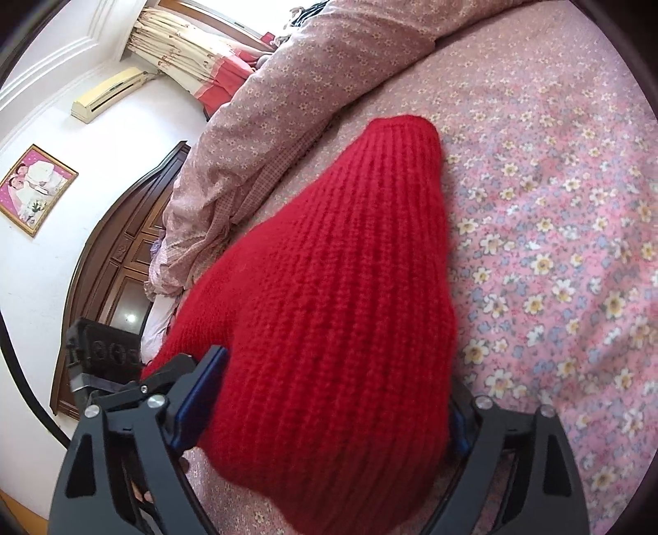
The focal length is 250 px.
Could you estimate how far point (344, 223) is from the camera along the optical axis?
91 millimetres

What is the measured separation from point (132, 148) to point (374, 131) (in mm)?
2097

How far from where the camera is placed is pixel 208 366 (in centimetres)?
9.1

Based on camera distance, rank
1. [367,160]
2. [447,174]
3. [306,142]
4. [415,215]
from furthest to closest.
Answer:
1. [306,142]
2. [447,174]
3. [367,160]
4. [415,215]

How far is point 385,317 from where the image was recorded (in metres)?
0.071

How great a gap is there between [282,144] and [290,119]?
0.144 feet

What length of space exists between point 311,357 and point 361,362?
0.014 m

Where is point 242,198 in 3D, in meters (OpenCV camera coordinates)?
(-0.145, -0.157, 0.447)

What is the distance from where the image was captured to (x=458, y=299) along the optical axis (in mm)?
107

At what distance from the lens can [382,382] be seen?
0.065 m

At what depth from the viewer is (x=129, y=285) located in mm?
1102

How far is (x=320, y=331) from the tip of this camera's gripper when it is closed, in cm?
6.2

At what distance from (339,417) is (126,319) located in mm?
1402

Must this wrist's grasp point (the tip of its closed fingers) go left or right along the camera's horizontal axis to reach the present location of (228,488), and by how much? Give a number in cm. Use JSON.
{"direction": "left", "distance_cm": 8.4}

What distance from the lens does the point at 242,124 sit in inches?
13.13

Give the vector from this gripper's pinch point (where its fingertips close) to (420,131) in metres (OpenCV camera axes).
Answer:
(0.067, -0.136, 0.007)

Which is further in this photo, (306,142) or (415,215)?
(306,142)

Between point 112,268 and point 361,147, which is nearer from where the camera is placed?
point 361,147

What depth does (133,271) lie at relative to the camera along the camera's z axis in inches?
44.92

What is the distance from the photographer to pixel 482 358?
85 mm

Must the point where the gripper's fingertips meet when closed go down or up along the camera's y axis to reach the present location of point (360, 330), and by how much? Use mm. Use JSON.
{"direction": "up", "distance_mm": 23}

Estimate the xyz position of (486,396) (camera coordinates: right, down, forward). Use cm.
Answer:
(6.2, 4.2, 7.0)

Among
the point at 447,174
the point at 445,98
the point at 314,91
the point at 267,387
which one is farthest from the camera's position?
the point at 314,91

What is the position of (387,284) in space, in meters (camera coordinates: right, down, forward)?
(0.021, 0.001, 0.076)

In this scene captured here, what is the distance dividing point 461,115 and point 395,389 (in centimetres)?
20.7

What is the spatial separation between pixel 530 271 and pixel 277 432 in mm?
116

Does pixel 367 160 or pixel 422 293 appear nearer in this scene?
pixel 422 293
